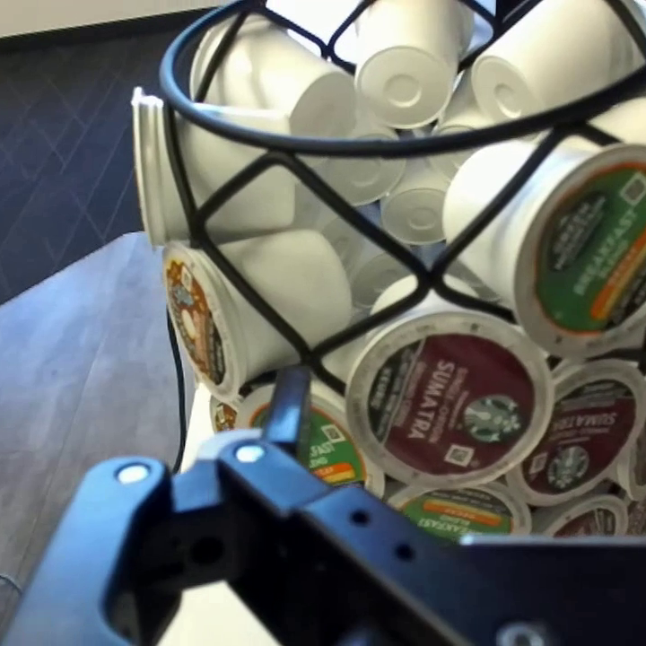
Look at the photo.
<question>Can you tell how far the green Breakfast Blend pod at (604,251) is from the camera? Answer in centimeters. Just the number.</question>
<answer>14.9</answer>
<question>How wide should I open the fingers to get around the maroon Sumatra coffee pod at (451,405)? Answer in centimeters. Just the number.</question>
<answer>5.1</answer>
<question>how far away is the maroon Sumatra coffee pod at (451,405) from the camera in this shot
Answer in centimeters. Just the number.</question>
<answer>16.2</answer>
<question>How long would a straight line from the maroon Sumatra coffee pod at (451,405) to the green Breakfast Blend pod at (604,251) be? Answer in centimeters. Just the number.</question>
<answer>5.1</answer>
